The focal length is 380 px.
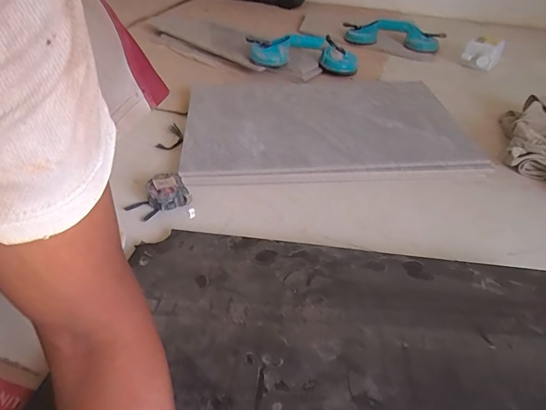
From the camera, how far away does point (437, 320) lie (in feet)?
1.49

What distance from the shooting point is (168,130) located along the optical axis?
34.56 inches

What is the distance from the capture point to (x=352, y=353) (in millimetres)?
421

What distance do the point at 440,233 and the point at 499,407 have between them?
297 millimetres

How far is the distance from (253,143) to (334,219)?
9.15 inches

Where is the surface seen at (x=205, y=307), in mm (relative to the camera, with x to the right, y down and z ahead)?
(-86, 130, 483)

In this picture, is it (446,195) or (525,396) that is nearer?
(525,396)

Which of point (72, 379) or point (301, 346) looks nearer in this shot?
point (72, 379)

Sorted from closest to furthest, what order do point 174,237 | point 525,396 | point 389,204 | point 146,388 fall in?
point 146,388 < point 525,396 < point 174,237 < point 389,204

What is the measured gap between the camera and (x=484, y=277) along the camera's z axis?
0.50 metres

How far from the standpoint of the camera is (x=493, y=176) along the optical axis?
72.8cm

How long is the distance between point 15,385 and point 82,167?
1.165 feet

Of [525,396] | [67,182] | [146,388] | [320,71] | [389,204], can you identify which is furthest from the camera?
[320,71]

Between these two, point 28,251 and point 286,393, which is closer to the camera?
point 28,251

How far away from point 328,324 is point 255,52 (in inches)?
34.48

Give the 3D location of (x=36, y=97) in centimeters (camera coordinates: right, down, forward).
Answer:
(-10.8, -4.9, 17.3)

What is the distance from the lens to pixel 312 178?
73.0 centimetres

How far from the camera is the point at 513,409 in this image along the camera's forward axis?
0.37 metres

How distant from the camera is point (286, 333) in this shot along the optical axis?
0.45 m

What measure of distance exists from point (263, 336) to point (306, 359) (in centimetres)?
5.8

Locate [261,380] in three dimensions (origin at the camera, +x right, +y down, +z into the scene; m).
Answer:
(-0.012, 0.187, 0.406)

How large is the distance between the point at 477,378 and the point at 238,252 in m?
0.33

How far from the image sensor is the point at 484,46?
3.649ft
